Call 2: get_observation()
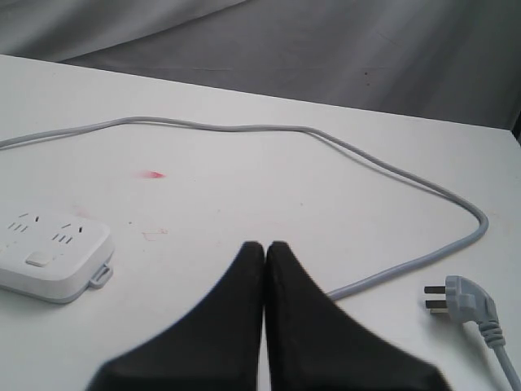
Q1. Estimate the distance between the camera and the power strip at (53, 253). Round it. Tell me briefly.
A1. 32 centimetres from the camera.

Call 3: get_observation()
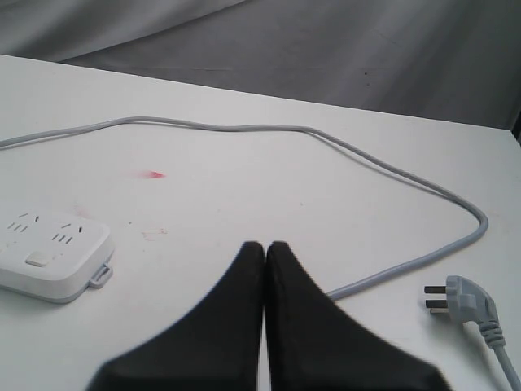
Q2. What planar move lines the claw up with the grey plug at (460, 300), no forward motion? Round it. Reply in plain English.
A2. 15 centimetres right and 11 centimetres down to line up with the grey plug at (460, 300).

